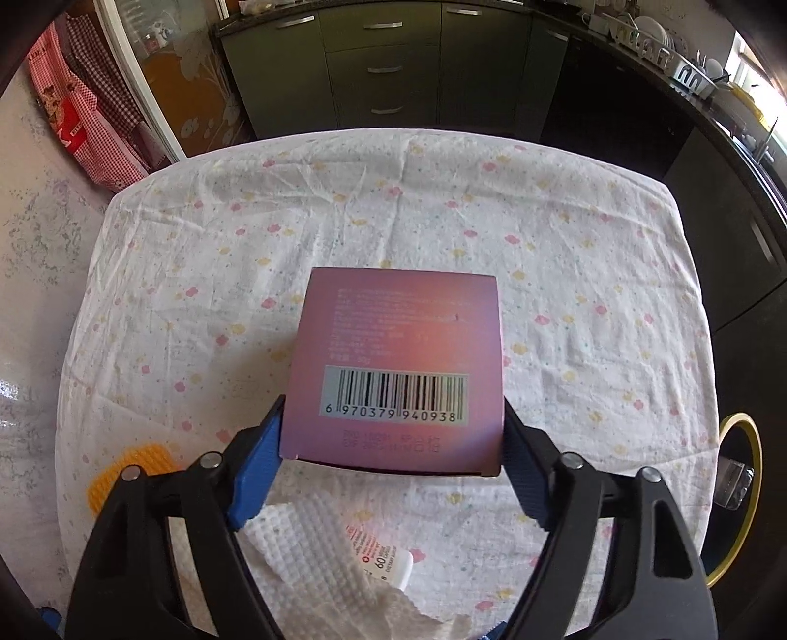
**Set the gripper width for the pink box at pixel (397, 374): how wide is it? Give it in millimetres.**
74

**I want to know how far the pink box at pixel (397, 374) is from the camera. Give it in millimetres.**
101

